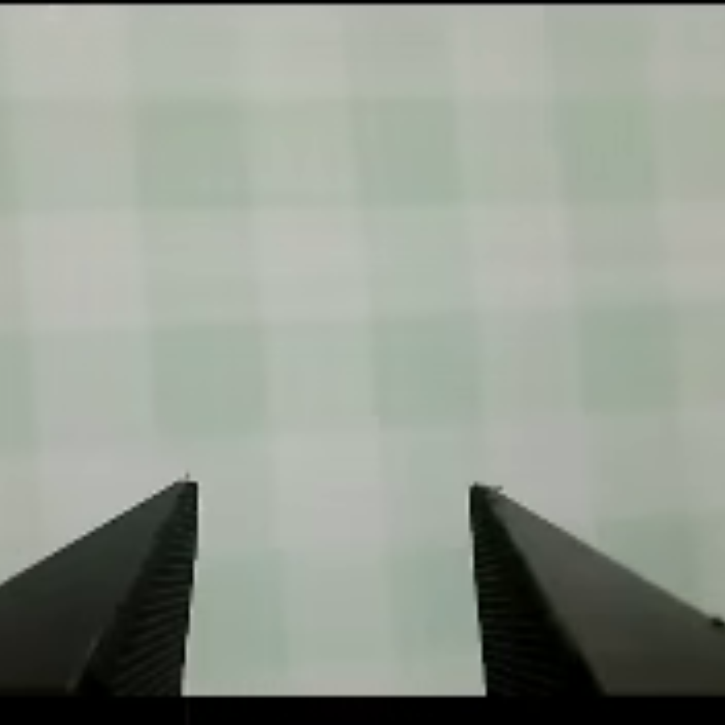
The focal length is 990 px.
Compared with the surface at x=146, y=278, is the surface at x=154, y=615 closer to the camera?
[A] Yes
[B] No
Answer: [A] Yes
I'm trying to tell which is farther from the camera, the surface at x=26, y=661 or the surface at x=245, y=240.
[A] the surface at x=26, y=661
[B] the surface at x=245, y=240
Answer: [B] the surface at x=245, y=240
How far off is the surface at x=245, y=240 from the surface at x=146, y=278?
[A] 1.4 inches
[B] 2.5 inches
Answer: [A] 1.4 inches
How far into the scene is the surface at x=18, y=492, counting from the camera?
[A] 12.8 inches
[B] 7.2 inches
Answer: [A] 12.8 inches
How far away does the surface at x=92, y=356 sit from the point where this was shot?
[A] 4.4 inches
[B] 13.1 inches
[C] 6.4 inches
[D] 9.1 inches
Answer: [B] 13.1 inches
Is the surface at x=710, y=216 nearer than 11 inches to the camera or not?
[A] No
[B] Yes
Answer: [A] No
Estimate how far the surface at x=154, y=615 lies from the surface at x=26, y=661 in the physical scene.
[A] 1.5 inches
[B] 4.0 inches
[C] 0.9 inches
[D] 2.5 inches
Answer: [C] 0.9 inches
